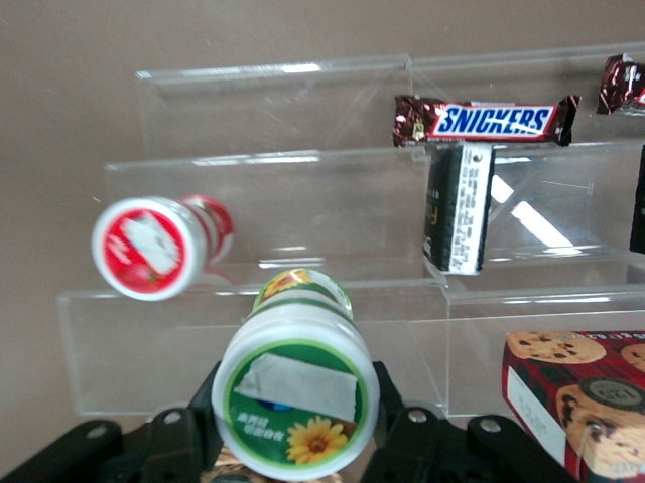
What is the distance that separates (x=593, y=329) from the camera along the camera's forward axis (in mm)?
228

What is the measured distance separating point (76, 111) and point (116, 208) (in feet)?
0.756

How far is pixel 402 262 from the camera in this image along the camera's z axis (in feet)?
1.193

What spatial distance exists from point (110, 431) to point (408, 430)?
77 mm

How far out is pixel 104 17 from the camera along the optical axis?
1.137ft

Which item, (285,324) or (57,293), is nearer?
(285,324)

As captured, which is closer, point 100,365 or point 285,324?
point 285,324

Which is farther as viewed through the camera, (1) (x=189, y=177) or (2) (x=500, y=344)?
(1) (x=189, y=177)

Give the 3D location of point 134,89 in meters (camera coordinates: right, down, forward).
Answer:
(-0.178, -0.141, 0.355)

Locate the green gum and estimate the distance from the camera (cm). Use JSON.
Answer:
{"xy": [297, 392], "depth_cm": 12.2}

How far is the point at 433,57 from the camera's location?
341mm

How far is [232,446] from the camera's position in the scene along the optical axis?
0.123m

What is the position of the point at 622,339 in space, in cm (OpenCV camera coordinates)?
(15.8, 5.2, 20.6)

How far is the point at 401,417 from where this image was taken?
104 millimetres

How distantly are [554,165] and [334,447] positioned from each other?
326mm

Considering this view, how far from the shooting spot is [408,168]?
351 mm

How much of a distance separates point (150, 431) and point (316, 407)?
0.158 feet

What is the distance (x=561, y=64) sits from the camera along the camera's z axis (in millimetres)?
338
